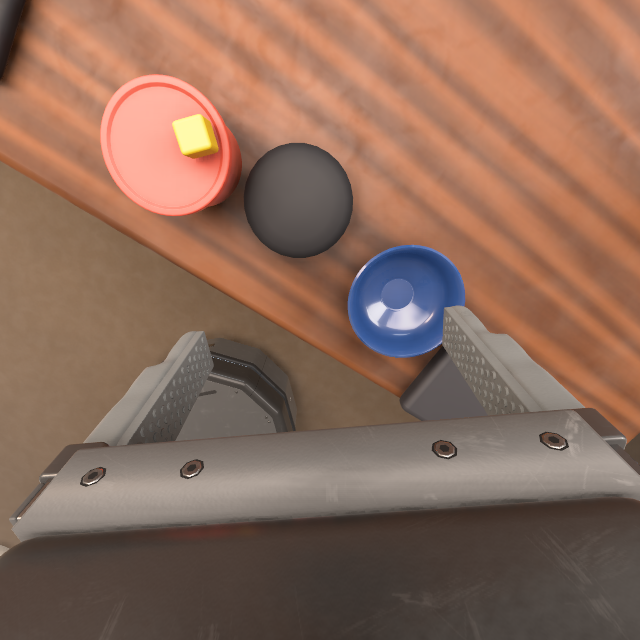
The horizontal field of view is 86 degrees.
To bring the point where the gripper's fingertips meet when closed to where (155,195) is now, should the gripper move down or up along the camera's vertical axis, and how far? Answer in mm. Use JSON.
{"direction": "up", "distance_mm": 104}

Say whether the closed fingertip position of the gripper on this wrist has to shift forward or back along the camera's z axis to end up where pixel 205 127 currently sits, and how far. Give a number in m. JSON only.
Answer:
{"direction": "forward", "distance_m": 0.066}

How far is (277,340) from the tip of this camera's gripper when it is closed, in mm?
1029

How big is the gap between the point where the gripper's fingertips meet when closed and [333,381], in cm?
108.9

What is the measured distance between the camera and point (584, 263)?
1.169ft

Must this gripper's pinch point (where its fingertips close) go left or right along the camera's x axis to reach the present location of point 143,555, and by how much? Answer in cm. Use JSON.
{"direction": "left", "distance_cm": 3.0}

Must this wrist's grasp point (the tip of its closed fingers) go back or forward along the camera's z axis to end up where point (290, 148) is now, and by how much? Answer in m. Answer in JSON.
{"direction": "forward", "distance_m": 0.122}

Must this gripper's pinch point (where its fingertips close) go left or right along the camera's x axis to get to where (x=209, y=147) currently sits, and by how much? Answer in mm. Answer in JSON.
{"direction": "left", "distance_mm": 77}

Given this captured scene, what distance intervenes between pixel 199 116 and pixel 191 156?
2.7 cm

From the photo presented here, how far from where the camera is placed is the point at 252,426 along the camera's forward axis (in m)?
0.98

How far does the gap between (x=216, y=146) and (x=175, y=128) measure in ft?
0.09

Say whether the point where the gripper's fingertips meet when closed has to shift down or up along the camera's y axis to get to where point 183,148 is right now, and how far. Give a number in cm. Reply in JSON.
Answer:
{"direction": "up", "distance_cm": 12.4}

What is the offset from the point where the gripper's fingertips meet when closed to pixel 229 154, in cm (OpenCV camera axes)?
(-6.9, -13.1, 9.1)

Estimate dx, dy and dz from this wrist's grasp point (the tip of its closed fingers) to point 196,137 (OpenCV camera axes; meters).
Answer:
(-0.085, -0.130, 0.067)

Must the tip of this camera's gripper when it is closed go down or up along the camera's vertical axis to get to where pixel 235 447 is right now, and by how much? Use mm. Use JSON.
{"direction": "down", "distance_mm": 19}

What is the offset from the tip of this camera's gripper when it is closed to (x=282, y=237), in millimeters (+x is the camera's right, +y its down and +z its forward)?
(-35, -81, 140)

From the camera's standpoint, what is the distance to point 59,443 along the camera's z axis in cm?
131.2

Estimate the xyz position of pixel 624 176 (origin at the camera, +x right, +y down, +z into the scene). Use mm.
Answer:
(292, -137, 330)

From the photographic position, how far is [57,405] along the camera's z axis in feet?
4.13

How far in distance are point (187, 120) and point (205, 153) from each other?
2.2 cm
